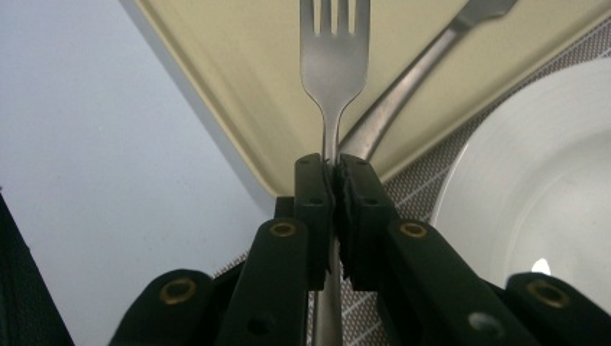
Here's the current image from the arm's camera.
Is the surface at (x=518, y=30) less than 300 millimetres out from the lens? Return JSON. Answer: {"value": true}
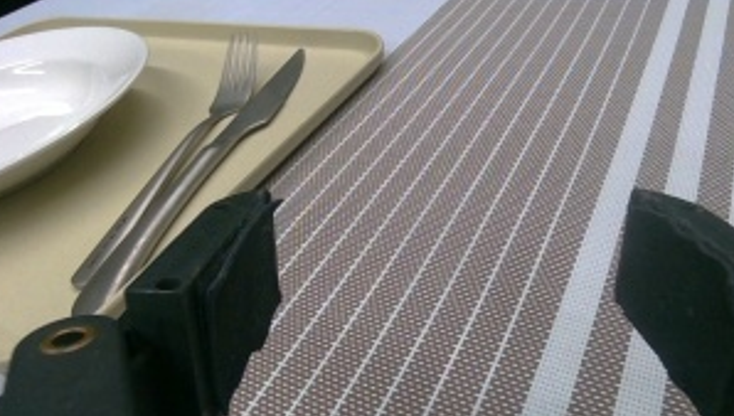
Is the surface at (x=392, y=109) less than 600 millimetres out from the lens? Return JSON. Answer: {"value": true}
